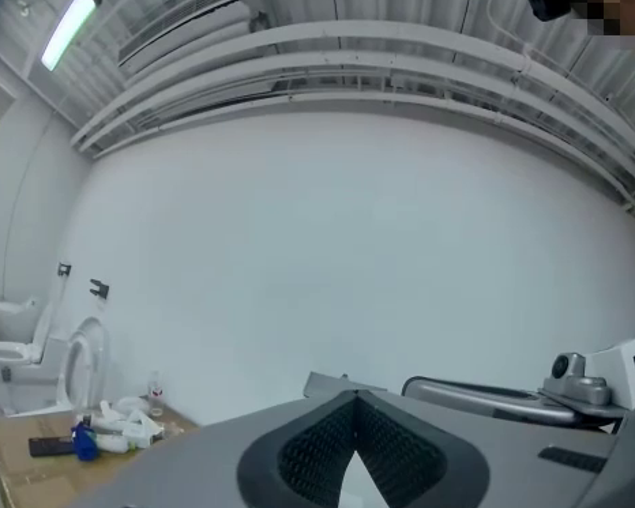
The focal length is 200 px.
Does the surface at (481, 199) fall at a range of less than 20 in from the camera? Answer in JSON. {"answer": false}
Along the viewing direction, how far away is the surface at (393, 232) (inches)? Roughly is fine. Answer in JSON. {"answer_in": 33}
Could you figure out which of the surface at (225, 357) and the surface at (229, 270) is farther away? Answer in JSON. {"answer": "surface at (229, 270)"}
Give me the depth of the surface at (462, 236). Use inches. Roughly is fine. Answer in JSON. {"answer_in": 30}
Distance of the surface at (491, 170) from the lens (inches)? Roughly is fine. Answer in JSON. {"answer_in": 34}
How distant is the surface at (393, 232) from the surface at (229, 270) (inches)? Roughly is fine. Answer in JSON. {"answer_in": 29}
